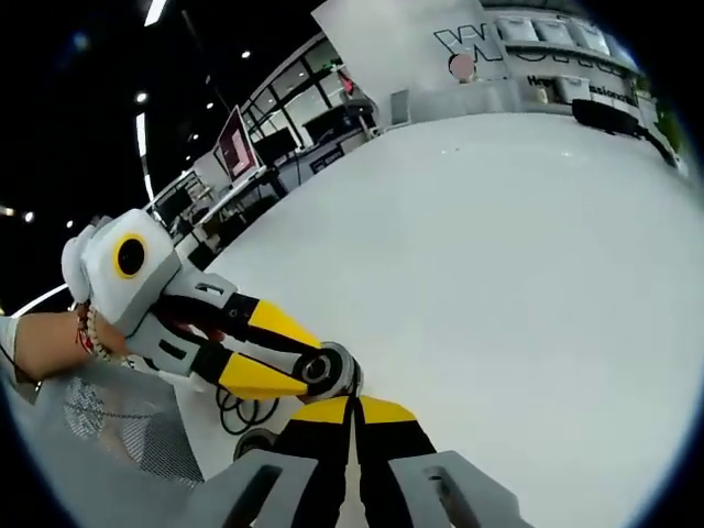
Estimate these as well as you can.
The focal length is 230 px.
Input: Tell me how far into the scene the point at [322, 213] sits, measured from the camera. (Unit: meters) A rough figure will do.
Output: Estimated at 0.37 meters.
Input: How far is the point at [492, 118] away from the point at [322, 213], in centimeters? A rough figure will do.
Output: I'd say 71 centimeters.
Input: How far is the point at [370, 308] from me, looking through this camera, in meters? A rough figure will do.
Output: Roughly 0.18 meters.
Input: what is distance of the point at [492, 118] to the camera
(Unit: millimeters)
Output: Estimated at 545 millimeters.
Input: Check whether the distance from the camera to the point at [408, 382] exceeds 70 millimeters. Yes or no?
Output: yes
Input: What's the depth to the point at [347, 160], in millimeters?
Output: It's 689 millimeters away.
